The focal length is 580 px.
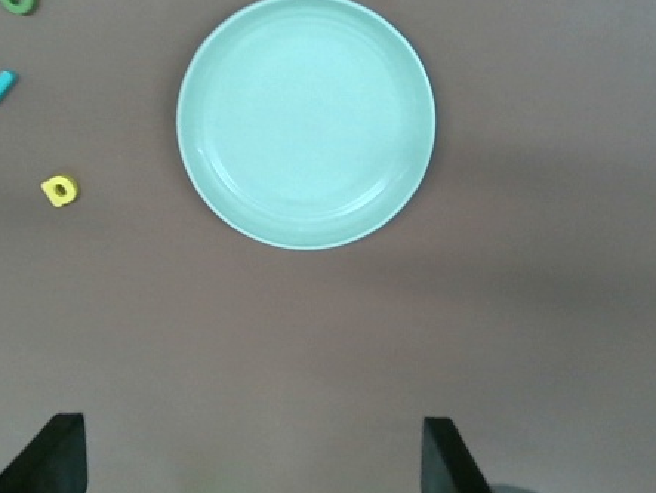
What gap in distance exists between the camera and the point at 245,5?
0.424m

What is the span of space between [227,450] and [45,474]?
496mm

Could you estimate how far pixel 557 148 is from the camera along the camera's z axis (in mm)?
472

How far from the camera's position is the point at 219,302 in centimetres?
52.4

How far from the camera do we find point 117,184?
1.570 feet

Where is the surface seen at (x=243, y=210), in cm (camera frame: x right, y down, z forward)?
(-7.1, -3.0, 47.5)

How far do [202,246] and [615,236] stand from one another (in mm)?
357

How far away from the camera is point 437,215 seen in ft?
1.618

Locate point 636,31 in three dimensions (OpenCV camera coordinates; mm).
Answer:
(233, -163, 437)

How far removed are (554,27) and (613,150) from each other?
113 mm

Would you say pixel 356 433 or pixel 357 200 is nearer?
pixel 357 200

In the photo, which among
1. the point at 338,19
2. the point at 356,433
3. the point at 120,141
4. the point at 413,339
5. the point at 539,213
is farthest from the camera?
the point at 356,433

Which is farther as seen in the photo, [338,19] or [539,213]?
[539,213]

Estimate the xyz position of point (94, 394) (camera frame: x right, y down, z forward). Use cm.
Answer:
(-23.3, 14.8, 56.4)

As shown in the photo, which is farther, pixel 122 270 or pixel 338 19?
pixel 122 270

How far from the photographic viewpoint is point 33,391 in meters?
0.562

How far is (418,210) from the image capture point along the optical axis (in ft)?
1.612

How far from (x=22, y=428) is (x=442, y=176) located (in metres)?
0.488

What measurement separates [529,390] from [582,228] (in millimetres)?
168

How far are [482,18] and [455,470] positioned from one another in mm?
389

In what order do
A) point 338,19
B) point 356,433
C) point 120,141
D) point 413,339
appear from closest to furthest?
point 338,19, point 120,141, point 413,339, point 356,433

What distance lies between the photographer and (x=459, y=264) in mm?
511

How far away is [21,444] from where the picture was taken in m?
0.588
